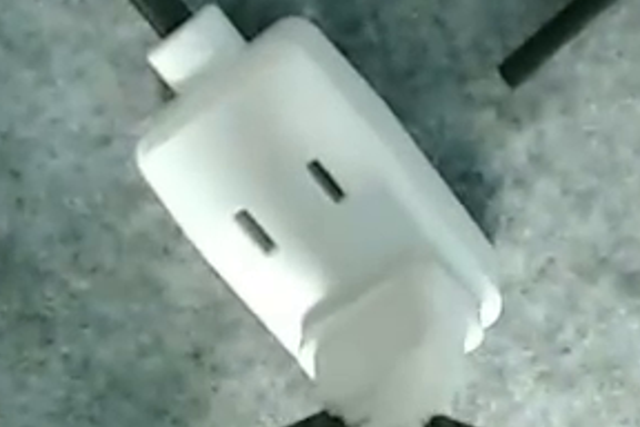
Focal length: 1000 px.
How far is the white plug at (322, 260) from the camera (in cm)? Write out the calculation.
Actual span ≈ 3.0 cm
Opposite edges: (246, 302), (449, 192)
Span in the image = √((449 − 246)² + (302 − 192)²) = 231 px
Distance from the camera = focal length × actual span / span in the image = 1000 × 3.0 / 231 = 13.0 cm
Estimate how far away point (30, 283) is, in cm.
13.9
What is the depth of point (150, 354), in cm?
14.4
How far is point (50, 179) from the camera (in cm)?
13.2
